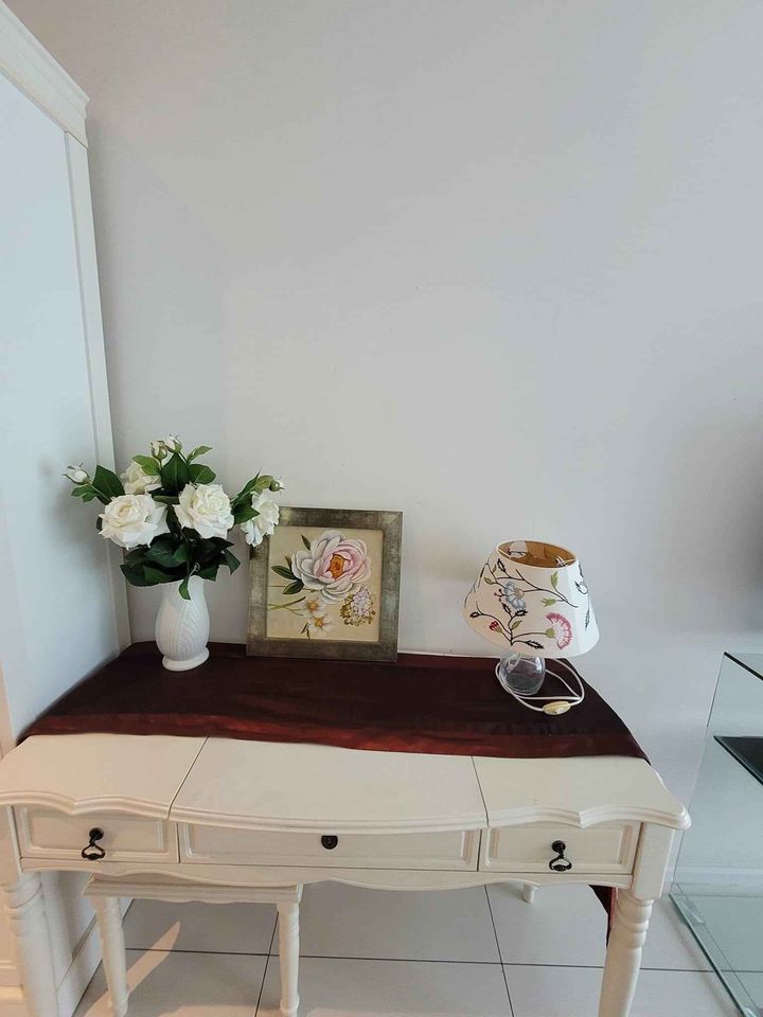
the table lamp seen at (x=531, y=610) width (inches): 9
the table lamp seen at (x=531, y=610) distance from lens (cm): 110
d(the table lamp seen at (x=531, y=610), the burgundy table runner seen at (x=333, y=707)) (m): 0.41
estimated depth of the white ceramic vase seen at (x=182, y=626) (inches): 48
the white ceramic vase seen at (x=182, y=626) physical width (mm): 105
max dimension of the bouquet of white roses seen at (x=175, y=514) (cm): 39
